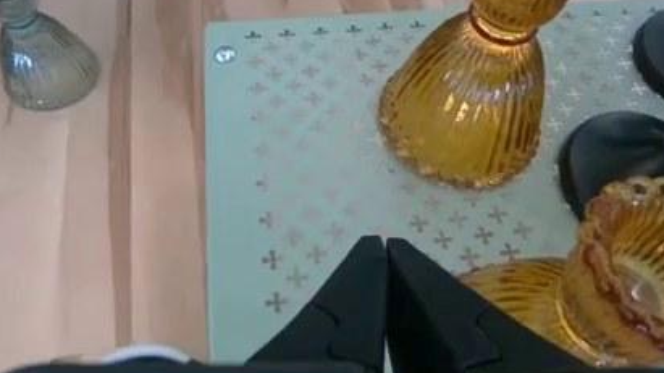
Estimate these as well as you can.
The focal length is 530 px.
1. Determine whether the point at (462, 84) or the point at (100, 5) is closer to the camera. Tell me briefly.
The point at (462, 84).
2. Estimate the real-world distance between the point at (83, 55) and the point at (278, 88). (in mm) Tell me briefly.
Around 234mm.
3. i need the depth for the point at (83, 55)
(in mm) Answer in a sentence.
I'd estimate 388mm.
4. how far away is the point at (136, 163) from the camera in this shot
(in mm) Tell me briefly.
Around 363mm.
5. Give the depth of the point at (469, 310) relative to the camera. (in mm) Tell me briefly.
71mm.
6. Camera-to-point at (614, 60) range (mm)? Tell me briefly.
Close to 242mm.
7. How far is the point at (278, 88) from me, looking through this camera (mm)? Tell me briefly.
Roughly 229mm from the viewpoint.
